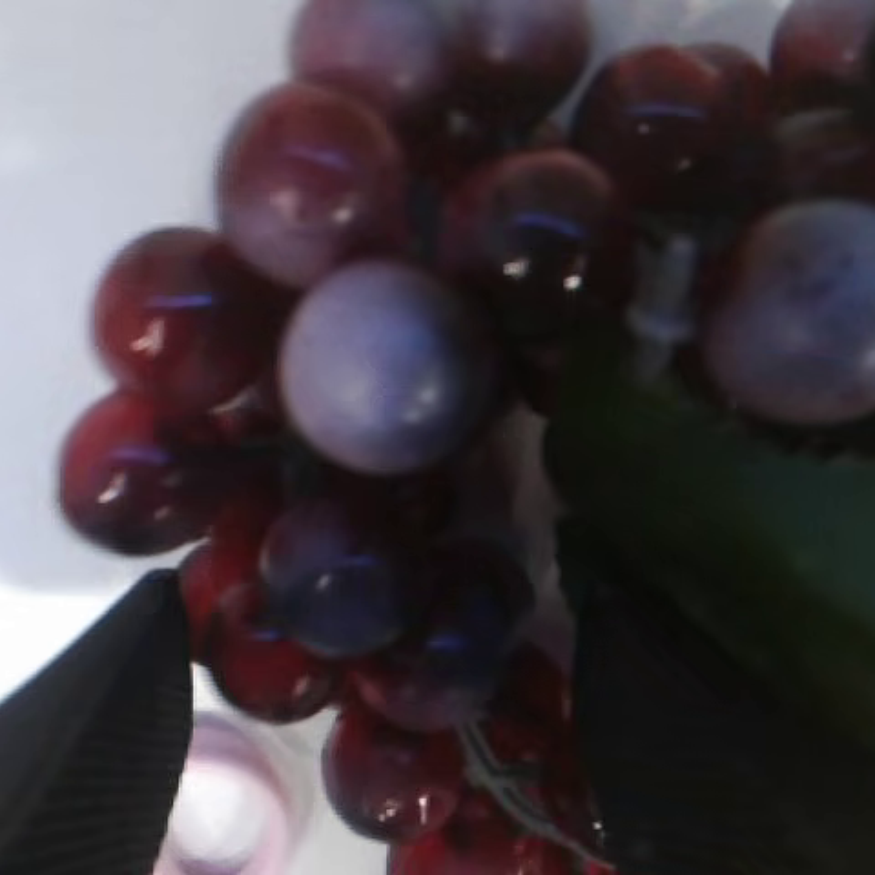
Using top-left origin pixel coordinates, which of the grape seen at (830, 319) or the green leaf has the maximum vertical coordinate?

the green leaf

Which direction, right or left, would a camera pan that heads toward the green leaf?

right

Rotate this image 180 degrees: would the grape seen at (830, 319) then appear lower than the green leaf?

yes

